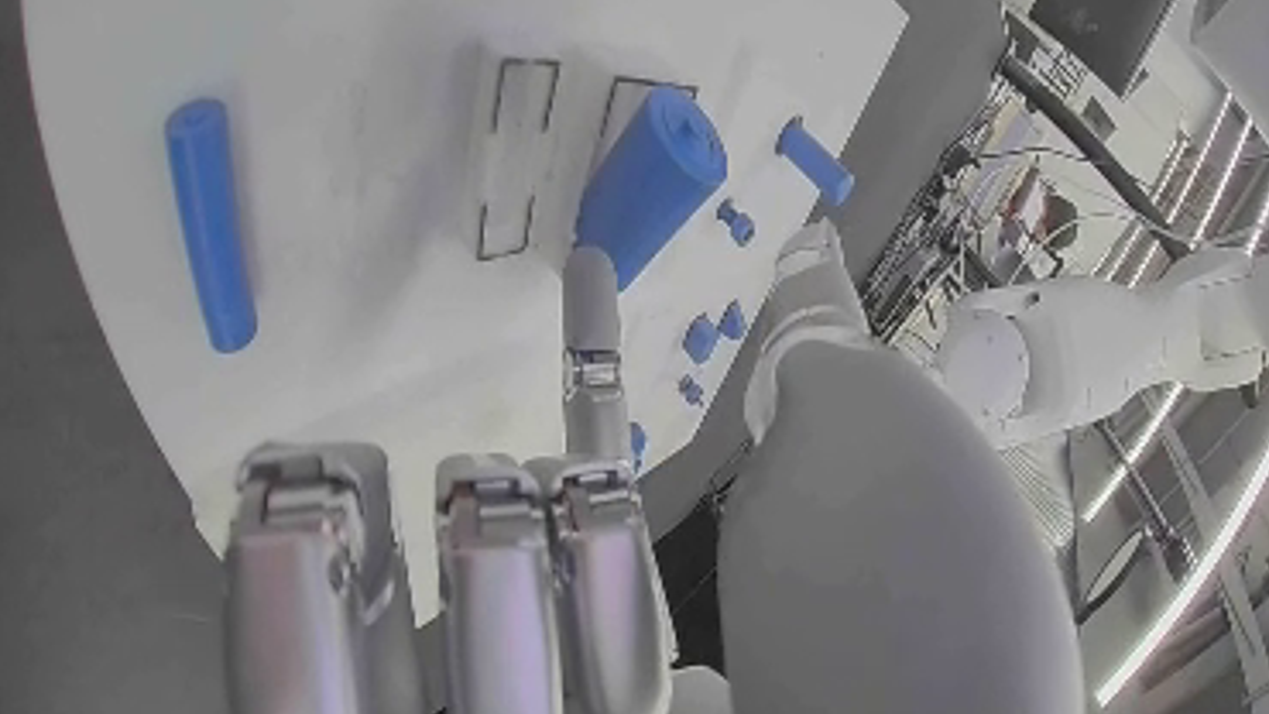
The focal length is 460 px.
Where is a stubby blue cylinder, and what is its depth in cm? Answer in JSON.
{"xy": [667, 163], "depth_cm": 13.6}
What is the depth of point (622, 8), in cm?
12.7
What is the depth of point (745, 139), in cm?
21.4
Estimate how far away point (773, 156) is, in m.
0.241
